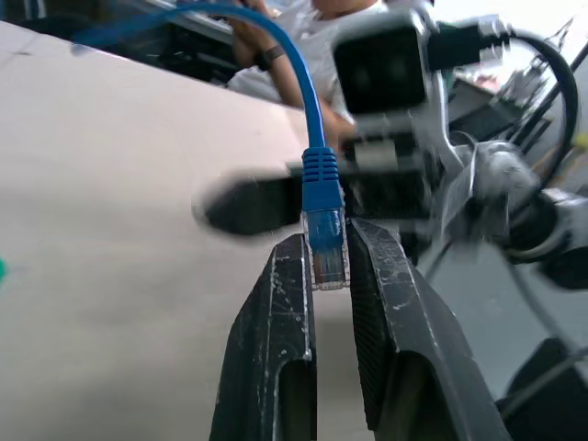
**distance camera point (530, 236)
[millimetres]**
288 mm.

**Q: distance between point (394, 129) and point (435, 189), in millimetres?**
41 mm.

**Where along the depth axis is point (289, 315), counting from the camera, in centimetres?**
6.3 cm.

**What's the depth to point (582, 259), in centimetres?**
29.6 cm.

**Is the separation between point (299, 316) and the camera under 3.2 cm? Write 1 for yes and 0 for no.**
0

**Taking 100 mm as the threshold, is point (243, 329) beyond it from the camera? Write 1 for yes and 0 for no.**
0

